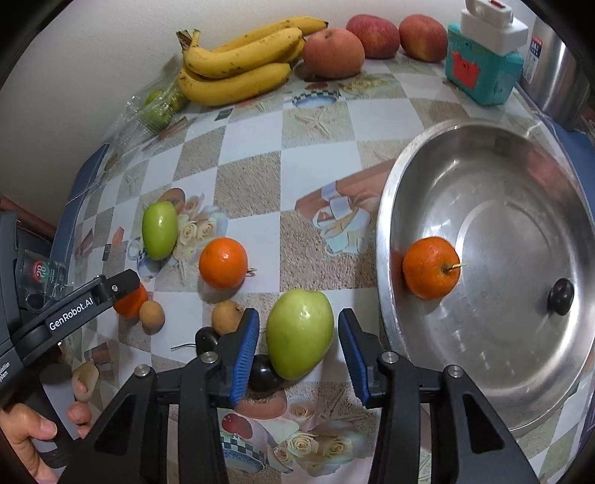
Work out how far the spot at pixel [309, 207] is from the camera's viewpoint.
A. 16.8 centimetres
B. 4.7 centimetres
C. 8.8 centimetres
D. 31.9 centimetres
A
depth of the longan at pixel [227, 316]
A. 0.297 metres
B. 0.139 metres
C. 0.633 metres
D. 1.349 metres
B
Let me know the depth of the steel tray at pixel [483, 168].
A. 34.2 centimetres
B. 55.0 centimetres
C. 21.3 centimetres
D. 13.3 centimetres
D
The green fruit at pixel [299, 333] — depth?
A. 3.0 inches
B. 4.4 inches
B
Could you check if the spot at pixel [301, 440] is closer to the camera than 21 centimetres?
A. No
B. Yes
B
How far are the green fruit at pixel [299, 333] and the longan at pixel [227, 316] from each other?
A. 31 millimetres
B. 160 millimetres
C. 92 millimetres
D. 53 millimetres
D
